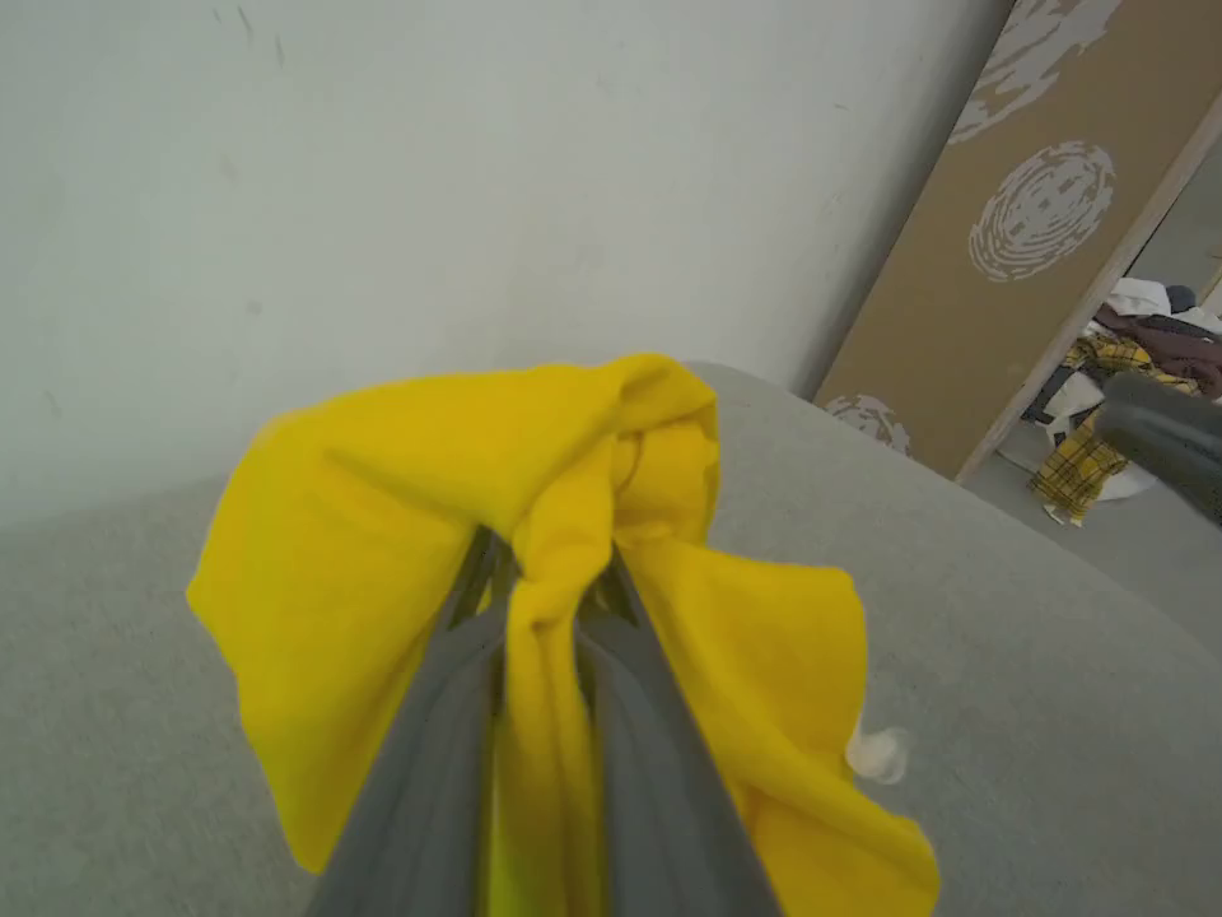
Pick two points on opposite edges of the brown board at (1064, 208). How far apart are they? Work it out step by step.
Real size ≈ 25.8 cm
Opposite edges: (951, 135), (1135, 254)
Size in the image = √((1135 - 951)² + (254 - 135)²) = 219 px
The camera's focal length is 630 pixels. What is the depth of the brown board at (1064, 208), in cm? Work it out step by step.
Distance from the camera = focal length · real size / size in the image = 630 · 25.8 / 219 = 74.2 cm
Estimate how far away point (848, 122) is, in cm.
72.0
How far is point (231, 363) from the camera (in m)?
0.42
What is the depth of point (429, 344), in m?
0.52
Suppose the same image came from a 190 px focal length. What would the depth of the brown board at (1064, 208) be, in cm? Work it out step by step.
Distance from the camera = focal length · real size / size in the image = 190 · 25.8 / 219 = 22.4 cm
